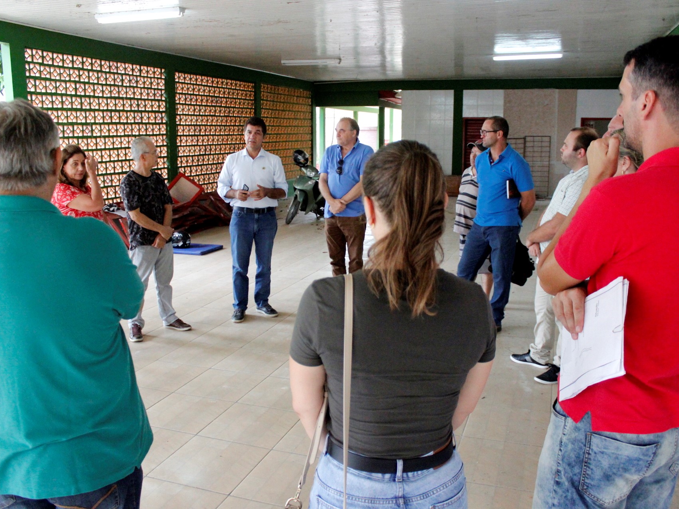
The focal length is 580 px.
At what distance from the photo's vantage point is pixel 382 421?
1257 mm

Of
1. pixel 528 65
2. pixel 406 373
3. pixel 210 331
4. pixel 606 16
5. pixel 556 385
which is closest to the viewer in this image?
pixel 406 373

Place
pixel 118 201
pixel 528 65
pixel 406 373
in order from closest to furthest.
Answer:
1. pixel 406 373
2. pixel 118 201
3. pixel 528 65

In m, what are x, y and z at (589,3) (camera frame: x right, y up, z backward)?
(2.64, 2.66, -6.16)

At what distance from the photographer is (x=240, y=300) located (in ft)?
16.7

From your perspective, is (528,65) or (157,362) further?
(528,65)

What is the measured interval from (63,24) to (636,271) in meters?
7.72

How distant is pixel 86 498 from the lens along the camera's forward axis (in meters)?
1.41

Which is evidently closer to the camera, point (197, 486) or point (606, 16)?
point (197, 486)

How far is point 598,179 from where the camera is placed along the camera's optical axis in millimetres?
1487

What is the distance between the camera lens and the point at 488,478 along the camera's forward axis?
8.91ft

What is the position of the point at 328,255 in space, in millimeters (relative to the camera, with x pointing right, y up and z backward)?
(-153, -14, -8088)

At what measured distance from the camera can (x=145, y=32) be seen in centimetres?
781

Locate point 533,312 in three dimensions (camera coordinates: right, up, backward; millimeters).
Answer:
(1793, -539, -5395)

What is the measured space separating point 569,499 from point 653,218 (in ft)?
2.31

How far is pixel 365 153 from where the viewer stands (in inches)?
207

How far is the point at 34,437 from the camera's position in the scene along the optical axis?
1322mm

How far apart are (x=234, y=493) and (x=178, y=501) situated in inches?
9.4

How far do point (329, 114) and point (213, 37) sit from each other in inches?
603

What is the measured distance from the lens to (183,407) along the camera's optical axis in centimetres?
349

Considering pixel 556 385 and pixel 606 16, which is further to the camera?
pixel 606 16

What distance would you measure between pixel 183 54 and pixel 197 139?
59.8 inches

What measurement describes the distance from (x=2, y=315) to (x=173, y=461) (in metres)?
1.82
